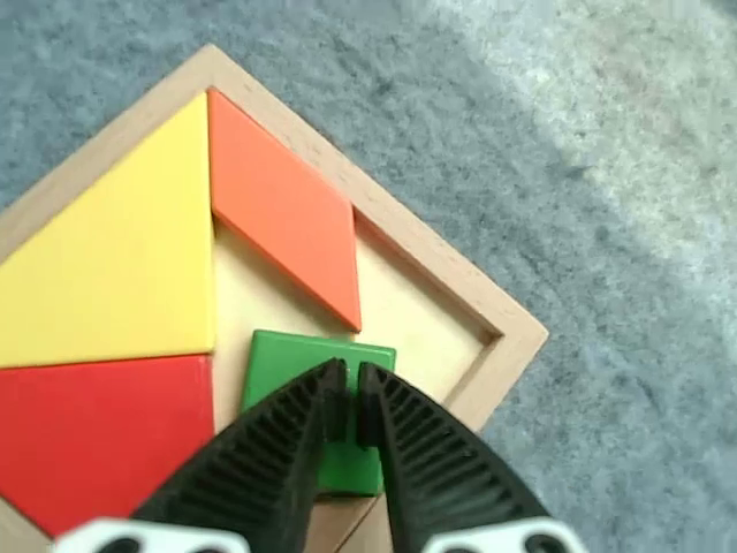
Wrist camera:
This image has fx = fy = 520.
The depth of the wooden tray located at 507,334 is 140mm.
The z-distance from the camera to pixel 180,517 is 78mm.
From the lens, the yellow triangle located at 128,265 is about 124mm away.
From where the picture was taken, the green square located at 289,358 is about 124mm away.
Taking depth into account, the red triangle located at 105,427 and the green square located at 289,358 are 42mm apart.
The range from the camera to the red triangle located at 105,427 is 116mm.
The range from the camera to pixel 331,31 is 158mm.
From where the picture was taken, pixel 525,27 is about 171mm away.
